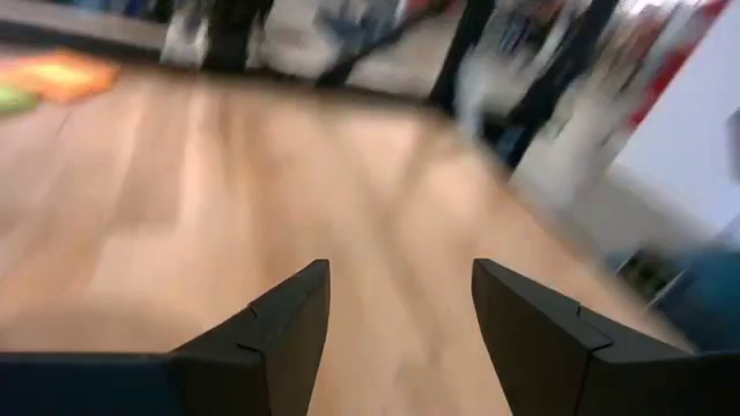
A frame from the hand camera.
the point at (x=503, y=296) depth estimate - 8.6 centimeters.
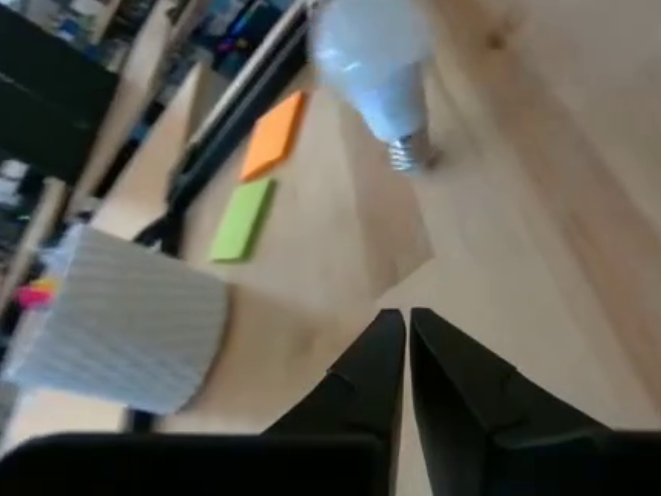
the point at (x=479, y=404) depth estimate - 6.4 centimeters.
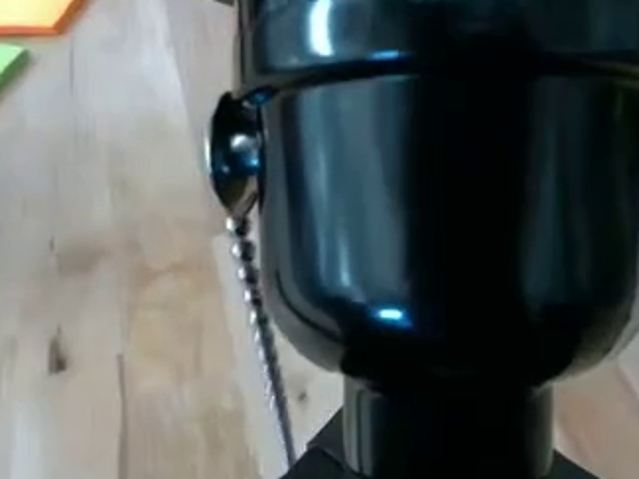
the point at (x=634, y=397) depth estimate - 21.0 centimeters.
